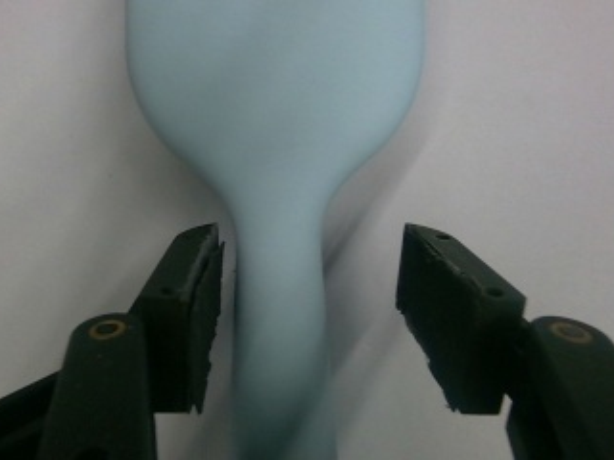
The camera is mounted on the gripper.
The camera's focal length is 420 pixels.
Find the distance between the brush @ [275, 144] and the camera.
The brush @ [275, 144] sits about 0.081 m away.

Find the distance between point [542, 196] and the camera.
Point [542, 196] sits about 0.133 m away.

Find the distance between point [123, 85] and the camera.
Point [123, 85] sits about 0.130 m away.

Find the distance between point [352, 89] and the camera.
Point [352, 89] sits about 0.082 m away.

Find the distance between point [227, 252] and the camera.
Point [227, 252] sits about 0.113 m away.

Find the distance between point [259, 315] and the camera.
Point [259, 315] sits about 0.082 m away.

